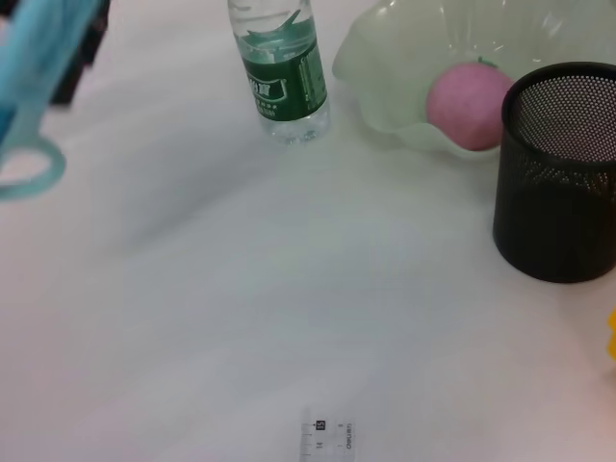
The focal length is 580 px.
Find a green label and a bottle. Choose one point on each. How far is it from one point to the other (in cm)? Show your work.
Green label: pixel (290, 90), depth ~ 43.8 cm
Bottle: pixel (274, 33), depth ~ 40.7 cm
Difference across the image ~ 3.4 cm
Depth difference = 43.8 - 40.7 = 3.1 cm
Straight-line distance = sqrt(difference across the image**2 + depth difference**2) = sqrt(3.4**2 + 3.1**2) = 4.6 cm
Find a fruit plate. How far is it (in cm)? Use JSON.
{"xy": [402, 42], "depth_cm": 50.4}
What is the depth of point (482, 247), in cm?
38.7
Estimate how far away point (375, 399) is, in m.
0.331
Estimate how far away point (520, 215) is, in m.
0.336
